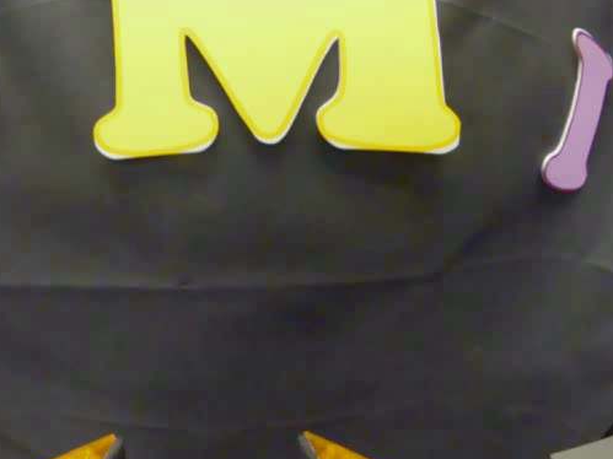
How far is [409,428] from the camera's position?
60.2cm

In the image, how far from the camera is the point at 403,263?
1.549 ft

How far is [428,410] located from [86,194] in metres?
0.635

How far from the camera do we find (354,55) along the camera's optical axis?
0.363 m

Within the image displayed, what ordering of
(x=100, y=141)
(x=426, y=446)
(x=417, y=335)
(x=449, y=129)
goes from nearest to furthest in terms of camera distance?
(x=100, y=141)
(x=449, y=129)
(x=417, y=335)
(x=426, y=446)

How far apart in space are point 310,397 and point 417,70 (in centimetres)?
50.8

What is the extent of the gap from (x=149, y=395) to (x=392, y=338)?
0.357 metres

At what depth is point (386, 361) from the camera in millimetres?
528

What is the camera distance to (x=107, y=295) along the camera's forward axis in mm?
415

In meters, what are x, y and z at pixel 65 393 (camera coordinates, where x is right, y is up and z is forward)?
(-0.351, -0.275, 0.460)

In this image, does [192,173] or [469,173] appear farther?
[469,173]

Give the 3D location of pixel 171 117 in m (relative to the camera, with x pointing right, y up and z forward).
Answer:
(-0.124, 0.130, 0.356)

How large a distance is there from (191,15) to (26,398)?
0.654 m

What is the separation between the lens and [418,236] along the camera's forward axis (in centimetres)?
46.2

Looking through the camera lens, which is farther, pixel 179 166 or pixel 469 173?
pixel 469 173

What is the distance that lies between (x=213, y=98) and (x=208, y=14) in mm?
104

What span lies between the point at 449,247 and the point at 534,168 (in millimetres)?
181

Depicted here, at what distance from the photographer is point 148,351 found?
0.454 metres

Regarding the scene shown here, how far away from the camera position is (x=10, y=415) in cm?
45.8

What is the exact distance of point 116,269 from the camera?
15.97 inches

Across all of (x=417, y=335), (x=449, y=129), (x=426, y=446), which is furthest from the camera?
(x=426, y=446)

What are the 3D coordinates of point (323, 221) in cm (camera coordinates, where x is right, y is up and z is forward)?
(1.9, 1.0, 43.2)

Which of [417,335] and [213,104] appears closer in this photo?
[213,104]
